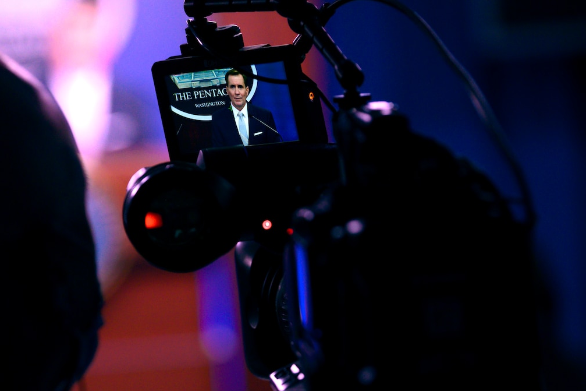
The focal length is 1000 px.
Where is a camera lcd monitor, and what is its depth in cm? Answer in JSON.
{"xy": [211, 95], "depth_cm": 66.2}
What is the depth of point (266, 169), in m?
0.60
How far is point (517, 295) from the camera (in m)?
0.50
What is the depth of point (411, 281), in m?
0.50
